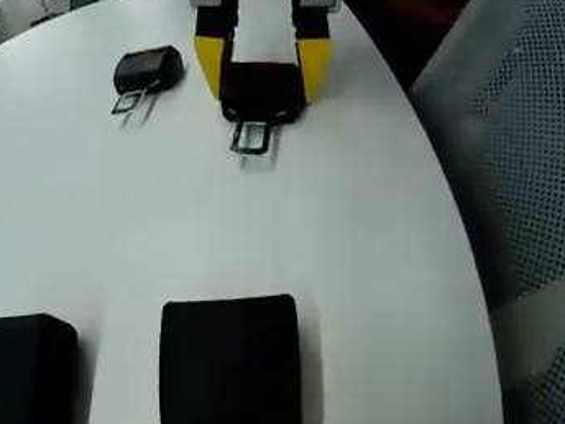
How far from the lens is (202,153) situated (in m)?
0.206

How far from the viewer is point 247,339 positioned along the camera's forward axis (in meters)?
0.105

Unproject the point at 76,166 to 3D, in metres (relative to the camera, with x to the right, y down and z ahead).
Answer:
(-0.139, -0.037, 0.209)

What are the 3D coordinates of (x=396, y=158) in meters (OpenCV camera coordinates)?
(0.069, -0.034, 0.200)

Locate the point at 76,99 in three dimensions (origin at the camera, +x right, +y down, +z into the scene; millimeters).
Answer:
(-182, -113, 268)

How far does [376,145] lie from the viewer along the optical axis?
0.207 meters

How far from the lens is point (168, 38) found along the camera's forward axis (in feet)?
1.075

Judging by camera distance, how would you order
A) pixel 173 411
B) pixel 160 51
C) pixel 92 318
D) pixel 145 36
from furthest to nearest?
pixel 145 36 → pixel 160 51 → pixel 92 318 → pixel 173 411

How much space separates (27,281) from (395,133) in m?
0.241

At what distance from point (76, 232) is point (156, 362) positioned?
95 millimetres

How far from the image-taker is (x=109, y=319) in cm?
14.2

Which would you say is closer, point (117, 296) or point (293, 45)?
point (117, 296)

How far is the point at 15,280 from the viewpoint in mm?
155

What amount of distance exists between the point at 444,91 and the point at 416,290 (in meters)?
0.163

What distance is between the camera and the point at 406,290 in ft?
0.491

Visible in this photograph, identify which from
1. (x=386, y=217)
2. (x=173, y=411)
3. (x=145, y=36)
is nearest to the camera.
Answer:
(x=173, y=411)

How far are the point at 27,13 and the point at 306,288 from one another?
4.474 m

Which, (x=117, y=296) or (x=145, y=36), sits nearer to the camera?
(x=117, y=296)

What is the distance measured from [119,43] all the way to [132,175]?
0.806 ft

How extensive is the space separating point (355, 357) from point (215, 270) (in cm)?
7.4

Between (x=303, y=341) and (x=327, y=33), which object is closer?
(x=303, y=341)

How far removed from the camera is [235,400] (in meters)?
0.093

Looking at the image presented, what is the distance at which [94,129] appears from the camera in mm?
233
